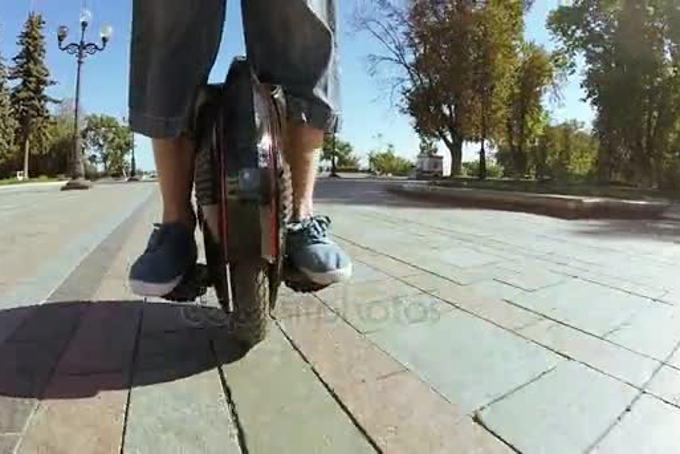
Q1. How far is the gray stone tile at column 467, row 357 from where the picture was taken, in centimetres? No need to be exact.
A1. 111

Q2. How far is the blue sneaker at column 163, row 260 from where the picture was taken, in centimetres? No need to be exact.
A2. 102

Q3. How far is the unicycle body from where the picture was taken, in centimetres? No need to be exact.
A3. 94

